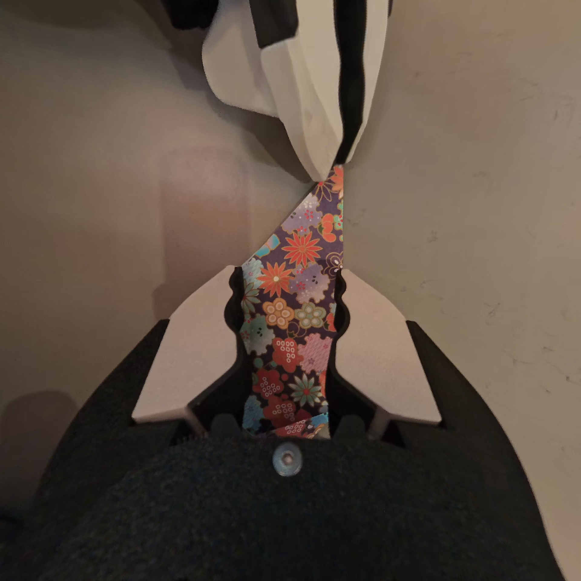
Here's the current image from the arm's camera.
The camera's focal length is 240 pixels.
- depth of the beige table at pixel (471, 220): 5.7in
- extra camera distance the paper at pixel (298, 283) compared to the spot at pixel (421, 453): 3.6in
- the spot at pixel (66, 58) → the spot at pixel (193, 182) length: 3.8in
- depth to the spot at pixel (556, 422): 5.9in
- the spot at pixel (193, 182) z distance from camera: 5.6in
